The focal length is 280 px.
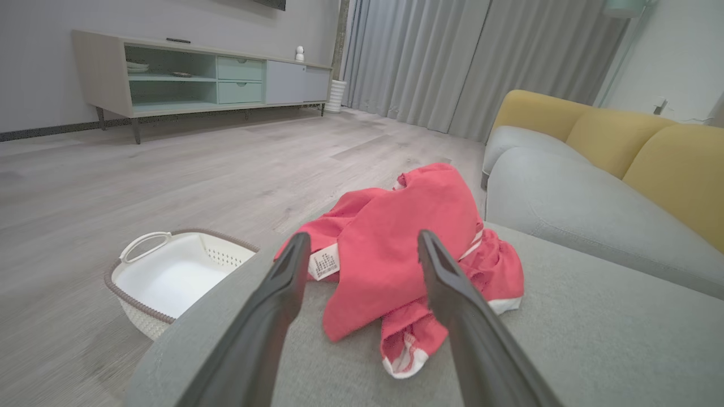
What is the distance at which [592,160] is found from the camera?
1717mm

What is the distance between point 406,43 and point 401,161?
2.269 metres

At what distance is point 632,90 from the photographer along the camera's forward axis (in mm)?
2180

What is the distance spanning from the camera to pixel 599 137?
175.4cm

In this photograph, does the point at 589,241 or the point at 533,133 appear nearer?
the point at 589,241

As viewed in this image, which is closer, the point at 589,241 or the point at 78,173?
the point at 589,241

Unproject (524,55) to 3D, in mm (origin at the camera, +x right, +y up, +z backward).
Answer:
(1830, 1822, -3049)

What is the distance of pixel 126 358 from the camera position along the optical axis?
1.740 ft

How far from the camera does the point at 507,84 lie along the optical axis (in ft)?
10.561

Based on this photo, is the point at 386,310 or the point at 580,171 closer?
the point at 386,310

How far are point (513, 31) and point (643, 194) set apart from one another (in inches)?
107.13

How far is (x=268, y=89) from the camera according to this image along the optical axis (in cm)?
212.7

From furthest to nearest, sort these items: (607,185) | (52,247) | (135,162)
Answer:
(135,162)
(607,185)
(52,247)

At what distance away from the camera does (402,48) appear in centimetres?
347.7

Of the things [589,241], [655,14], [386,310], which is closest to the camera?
[386,310]

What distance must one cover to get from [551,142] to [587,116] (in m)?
0.534

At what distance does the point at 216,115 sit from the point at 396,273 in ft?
8.119

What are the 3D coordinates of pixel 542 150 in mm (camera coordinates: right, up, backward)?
(1027, 375, -1550)

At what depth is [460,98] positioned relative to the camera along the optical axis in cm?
345.4

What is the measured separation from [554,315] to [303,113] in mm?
3058

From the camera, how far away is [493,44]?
312.4 cm

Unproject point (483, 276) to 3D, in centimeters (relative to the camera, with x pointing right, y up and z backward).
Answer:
(12.3, -6.2, -27.9)

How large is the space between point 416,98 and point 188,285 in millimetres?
3638
